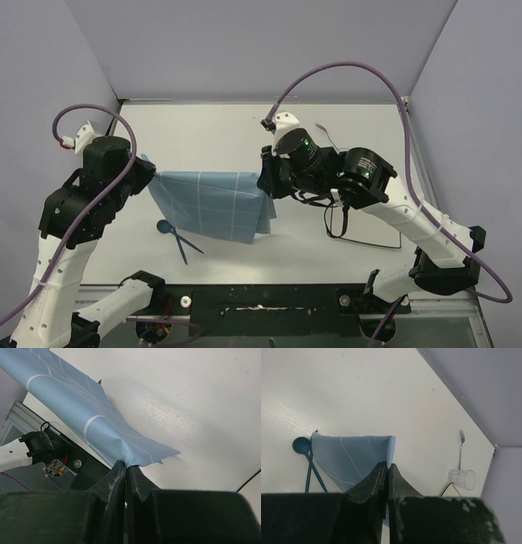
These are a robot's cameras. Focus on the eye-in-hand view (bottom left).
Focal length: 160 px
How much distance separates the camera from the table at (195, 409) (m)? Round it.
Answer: 0.45m
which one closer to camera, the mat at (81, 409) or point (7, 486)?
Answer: The mat at (81, 409)
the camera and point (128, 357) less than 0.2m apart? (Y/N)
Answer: N
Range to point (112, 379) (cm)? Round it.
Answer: 52cm
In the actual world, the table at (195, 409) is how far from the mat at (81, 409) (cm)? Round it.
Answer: 37cm
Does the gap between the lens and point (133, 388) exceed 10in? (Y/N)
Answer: Y
